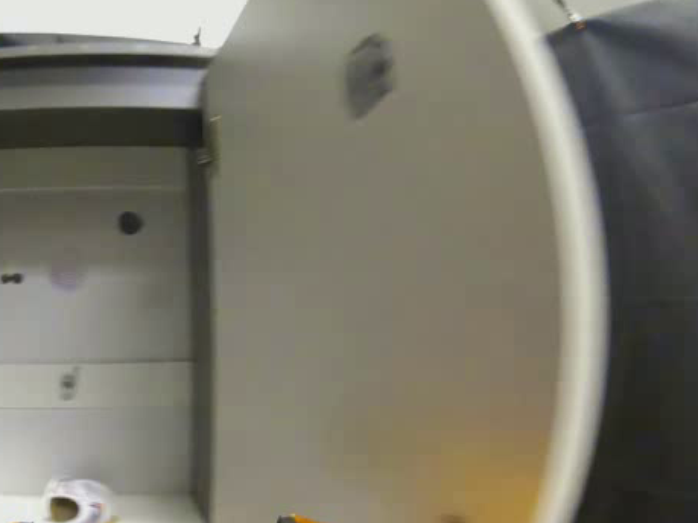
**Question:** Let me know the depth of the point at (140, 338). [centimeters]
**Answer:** approximately 67.3 cm

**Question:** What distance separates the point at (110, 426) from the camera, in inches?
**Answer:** approximately 24.8 in

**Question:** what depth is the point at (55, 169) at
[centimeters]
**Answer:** approximately 65.9 cm

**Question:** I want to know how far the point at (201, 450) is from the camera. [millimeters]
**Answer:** approximately 614 mm

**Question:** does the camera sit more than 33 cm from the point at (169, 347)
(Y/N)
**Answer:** Y

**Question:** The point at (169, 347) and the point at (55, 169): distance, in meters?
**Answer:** approximately 0.367 m

